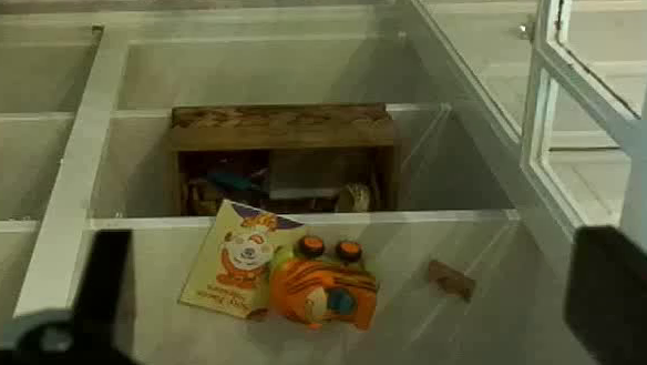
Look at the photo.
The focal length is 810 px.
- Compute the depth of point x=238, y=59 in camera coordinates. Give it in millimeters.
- 1354 mm
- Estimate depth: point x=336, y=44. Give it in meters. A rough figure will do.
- 1.38 m
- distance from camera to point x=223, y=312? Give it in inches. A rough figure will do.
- 37 in
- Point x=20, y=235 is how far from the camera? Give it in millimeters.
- 834 mm
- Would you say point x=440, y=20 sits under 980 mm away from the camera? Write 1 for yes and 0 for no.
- 0
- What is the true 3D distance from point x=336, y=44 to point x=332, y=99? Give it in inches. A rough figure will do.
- 4 in
